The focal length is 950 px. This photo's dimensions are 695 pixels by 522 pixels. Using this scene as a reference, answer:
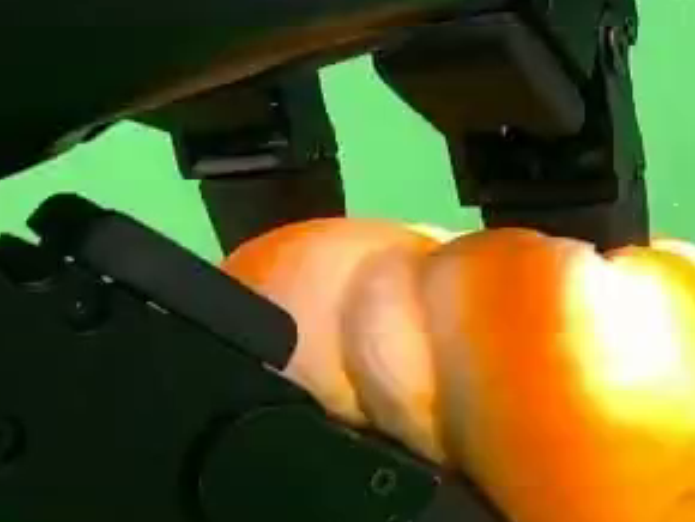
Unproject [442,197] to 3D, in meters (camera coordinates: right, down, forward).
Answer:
(0.027, -0.018, 0.265)

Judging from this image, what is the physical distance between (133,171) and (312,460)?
0.781ft

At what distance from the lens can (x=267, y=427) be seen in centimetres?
9.2

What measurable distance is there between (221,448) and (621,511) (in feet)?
0.174

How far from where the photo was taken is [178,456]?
0.089m

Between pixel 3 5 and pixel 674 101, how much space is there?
0.265m

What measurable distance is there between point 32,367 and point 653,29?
0.328m

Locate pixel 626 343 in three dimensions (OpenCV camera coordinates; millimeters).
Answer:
(35, 10, 115)

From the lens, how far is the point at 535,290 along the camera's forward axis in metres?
0.116

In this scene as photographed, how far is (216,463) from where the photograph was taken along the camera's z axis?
8.9cm

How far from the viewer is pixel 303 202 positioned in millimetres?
151

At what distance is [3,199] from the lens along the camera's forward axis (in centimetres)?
31.1

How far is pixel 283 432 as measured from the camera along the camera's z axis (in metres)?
0.093

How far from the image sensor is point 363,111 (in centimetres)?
33.2

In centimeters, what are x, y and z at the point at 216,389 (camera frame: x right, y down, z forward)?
(-1.2, 1.2, 9.1)

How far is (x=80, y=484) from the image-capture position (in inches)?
3.35
